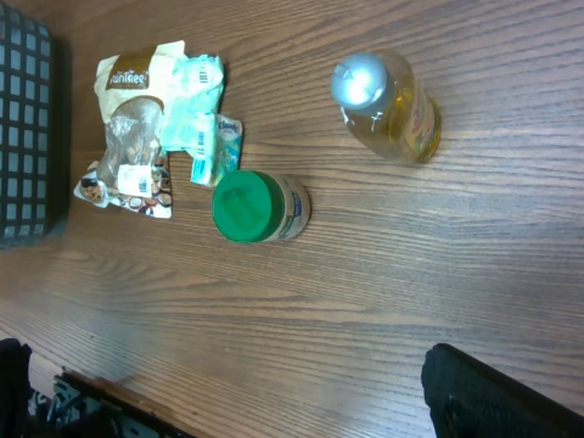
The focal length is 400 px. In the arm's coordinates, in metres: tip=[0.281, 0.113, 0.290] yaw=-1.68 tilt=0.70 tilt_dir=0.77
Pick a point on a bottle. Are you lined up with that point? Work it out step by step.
Bottle: at (389, 110)
Going straight down, the gripper lands at: (423, 257)
Gap right in the image ≈ 0.000 m
Gap up in the image ≈ 0.099 m
Image right, in the arm's axes = (cos(yaw), sin(yaw)) = (cos(-1.68), sin(-1.68)) = (-0.109, -0.994)
Image up, in the arm's axes = (-sin(yaw), cos(yaw)) = (0.994, -0.109)
Move = gap right × image right + gap up × image up = 0.000 × (-0.109, -0.994) + 0.099 × (0.994, -0.109) = (0.098, -0.011) m
Goal = tip + move = (0.281, 0.113) + (0.098, -0.011) = (0.379, 0.102) m
Length of the move = √(0.098² + (-0.011)²) = 0.099 m
Lined up (within 0.02 m)? 0.099 ≥ 0.02, so no
